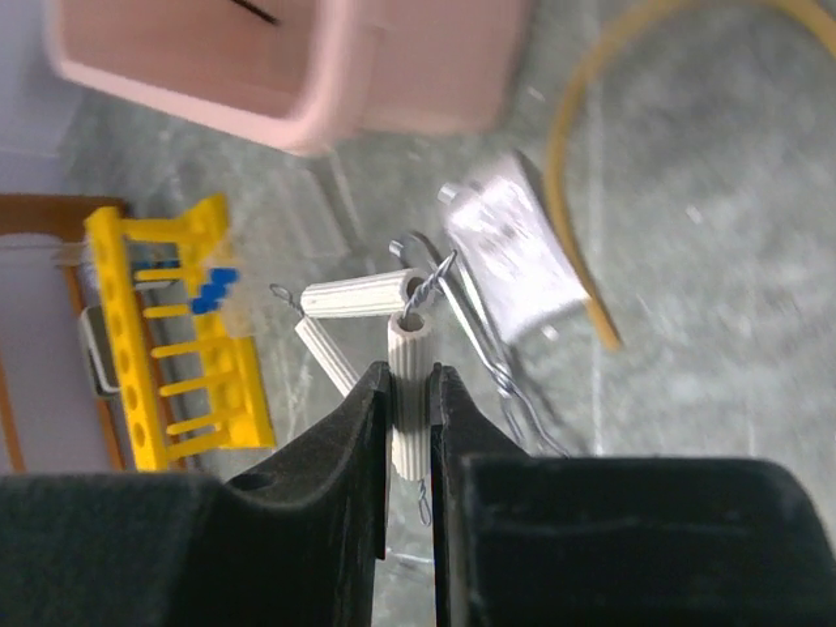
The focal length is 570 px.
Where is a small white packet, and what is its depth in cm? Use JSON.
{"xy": [495, 221], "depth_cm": 32.2}
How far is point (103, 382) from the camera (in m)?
0.637
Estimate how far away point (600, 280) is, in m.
0.296
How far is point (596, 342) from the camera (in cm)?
30.1
